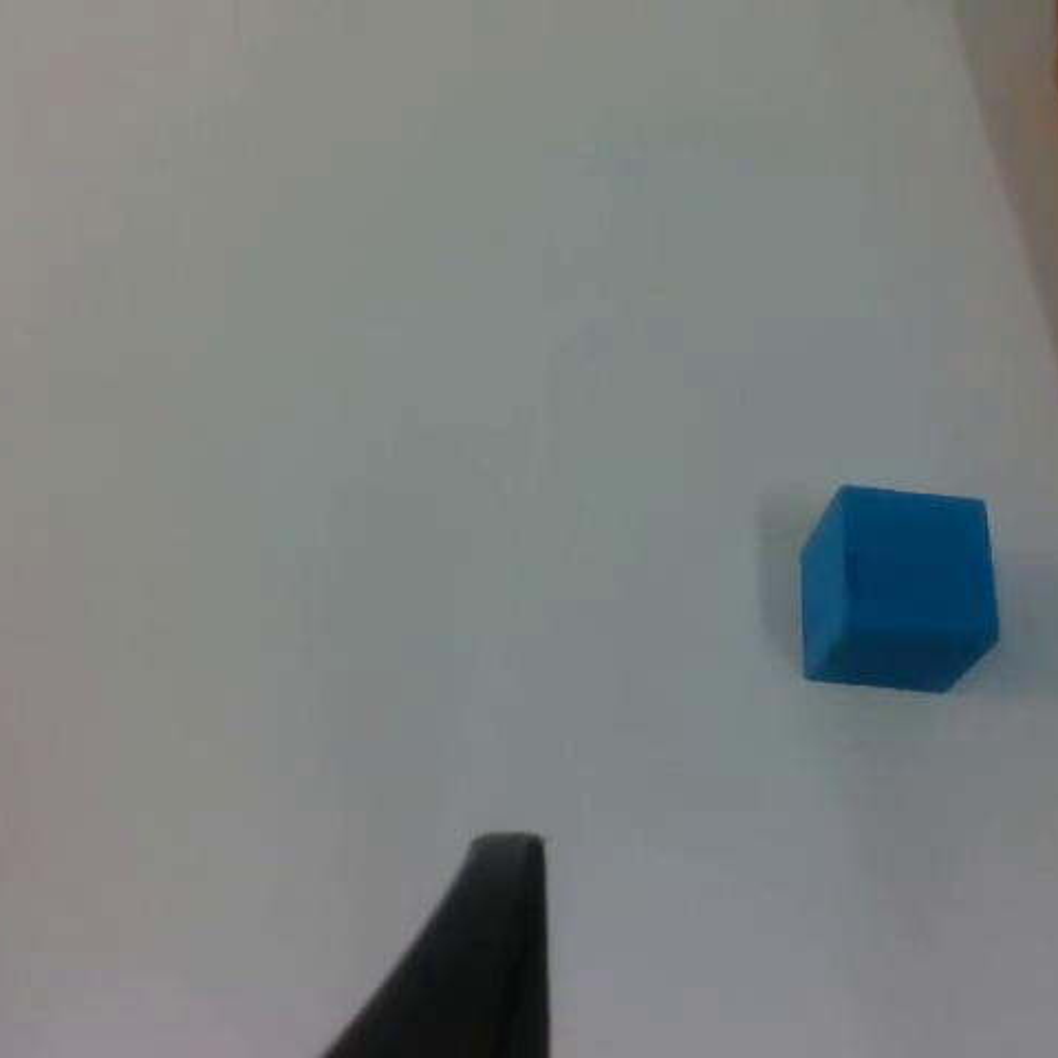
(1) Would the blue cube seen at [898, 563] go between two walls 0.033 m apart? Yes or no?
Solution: No
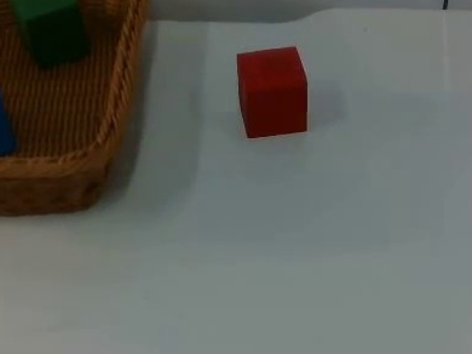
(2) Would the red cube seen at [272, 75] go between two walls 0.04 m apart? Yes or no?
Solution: No
